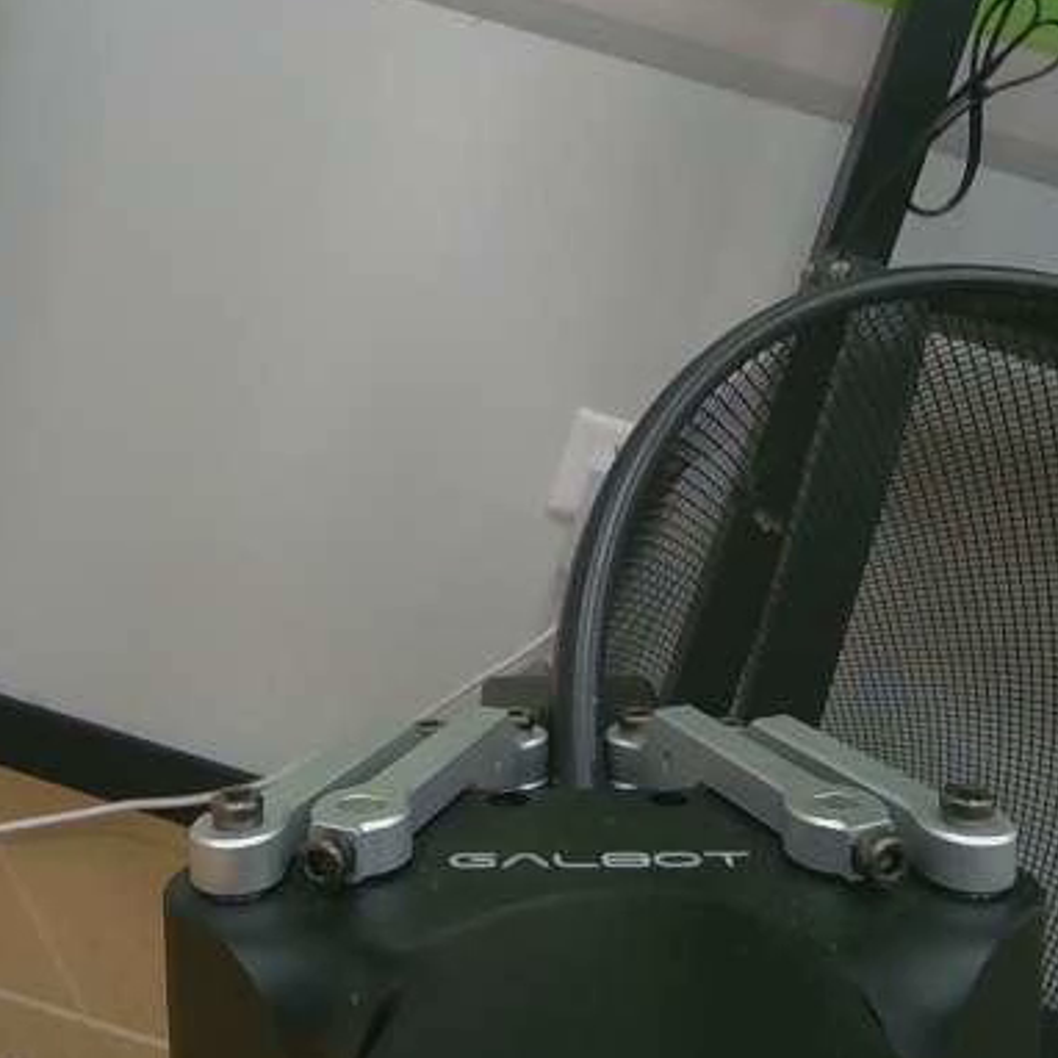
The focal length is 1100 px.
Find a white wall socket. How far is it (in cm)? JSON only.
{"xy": [574, 472], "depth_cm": 83.3}
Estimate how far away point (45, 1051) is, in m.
0.65
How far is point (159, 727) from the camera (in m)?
0.90
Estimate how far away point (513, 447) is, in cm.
84.4
